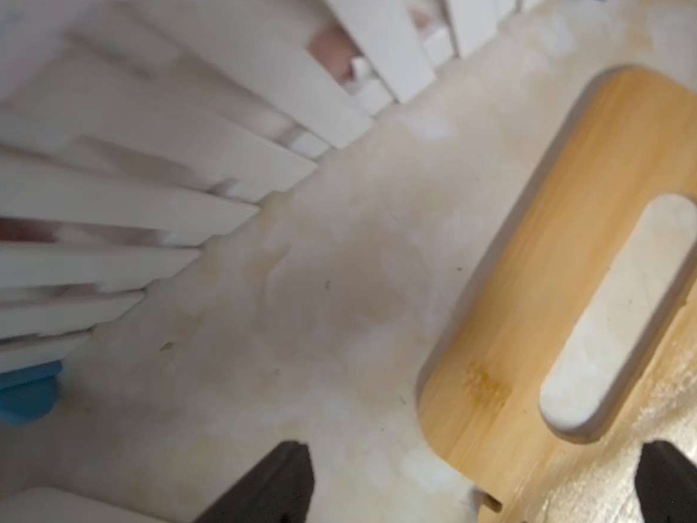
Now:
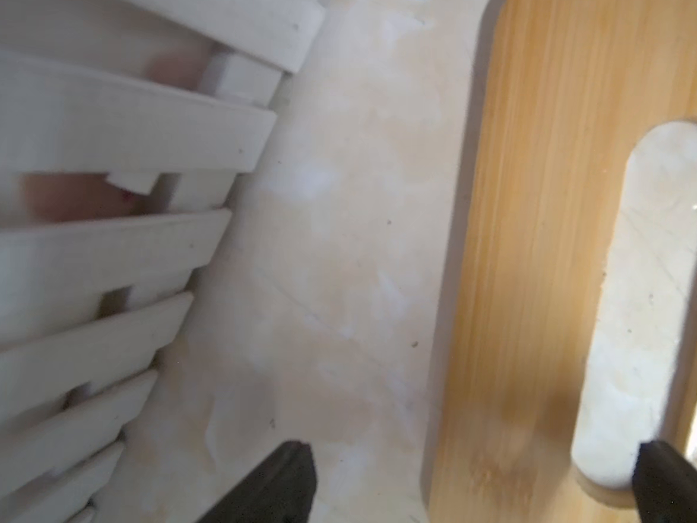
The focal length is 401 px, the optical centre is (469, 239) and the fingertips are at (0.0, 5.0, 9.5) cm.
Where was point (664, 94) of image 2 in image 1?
[682, 175]
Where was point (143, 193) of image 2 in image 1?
[358, 73]
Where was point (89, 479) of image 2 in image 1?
[162, 267]
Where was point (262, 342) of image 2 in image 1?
[348, 221]
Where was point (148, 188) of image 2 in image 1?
[362, 73]
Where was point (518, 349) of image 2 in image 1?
[532, 301]
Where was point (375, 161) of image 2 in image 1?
[484, 136]
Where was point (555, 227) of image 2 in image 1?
[588, 227]
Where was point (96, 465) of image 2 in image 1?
[174, 256]
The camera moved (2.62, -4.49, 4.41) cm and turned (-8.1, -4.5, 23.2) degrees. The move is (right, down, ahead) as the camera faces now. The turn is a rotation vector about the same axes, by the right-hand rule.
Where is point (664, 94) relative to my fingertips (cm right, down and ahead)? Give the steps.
Same point in image 1: (682, 175)
Lens distortion: small
Without the rotation = (682, 175) rotated by (8.1, 4.5, -23.2) degrees = (676, 18)
Shift in y = 18 − 94 = -76 px
Pixels from centre = 18 − 239 = -221 px
Depth = (focal length × move down − pixels from centre × move ahead) ÷ shift = (401 × (-4.49) − (-221) × 4.41) ÷ (-76) = (-1800.49 − (-974.61)) ÷ (-76) = -825.88 ÷ (-76) = 10.9 cm
Right of the camera ≈ 5.3 cm
Down from the camera ≈ -3.7 cm
From the fingertips = (right, down, depth) − fingertips = (5.3, -3.7, 10.9) − (0.0, 5.0, 9.5) = (5.3, -8.7, 1.4) cm
Is that point where the fingertips would close? no
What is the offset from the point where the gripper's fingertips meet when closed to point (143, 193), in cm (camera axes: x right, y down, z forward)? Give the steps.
Same point in image 1: (358, 73)
Lens distortion: small
Without the rotation = (358, 73) rotated by (8.1, 4.5, -23.2) degrees = (315, 64)
Shift in x = 315 − 143 = 172 px
Pixels from centre = 315 − 469 = -154 px
Depth = (focal length × move right − pixels from centre × move ahead) ÷ shift = (401 × 2.62 − (-154) × 4.41) ÷ 172 = (1050.62 − (-679.14)) ÷ 172 = 1729.76 ÷ 172 = 10.1 cm
Right of the camera = (x − centre x) × depth ÷ focal length = (143 − 469) × 10.1 ÷ 401 = -8.2 cm
Down from the camera = (y − centre y) × depth ÷ focal length = (193 − 239) × 10.1 ÷ 401 = -1.2 cm
From the fingertips = (right, down, depth) − fingertips = (-8.2, -1.2, 10.1) − (0.0, 5.0, 9.5) = (-8.2, -6.2, 0.6) cm
Is that point where the fingertips would close? no
